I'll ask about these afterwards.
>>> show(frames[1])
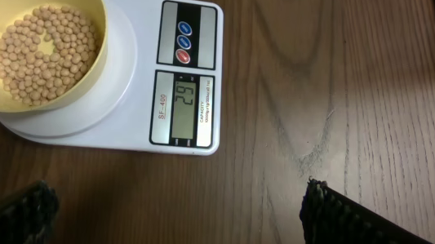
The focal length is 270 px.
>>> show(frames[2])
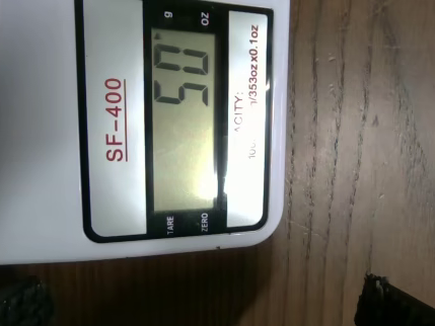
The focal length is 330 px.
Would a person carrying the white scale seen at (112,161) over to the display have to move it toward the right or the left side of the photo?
right
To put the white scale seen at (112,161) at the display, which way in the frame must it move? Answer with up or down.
up
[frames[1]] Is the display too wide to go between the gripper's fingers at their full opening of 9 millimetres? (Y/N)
Y
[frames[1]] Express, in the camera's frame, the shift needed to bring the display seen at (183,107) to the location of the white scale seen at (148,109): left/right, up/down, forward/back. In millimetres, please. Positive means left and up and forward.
32, -1, -4
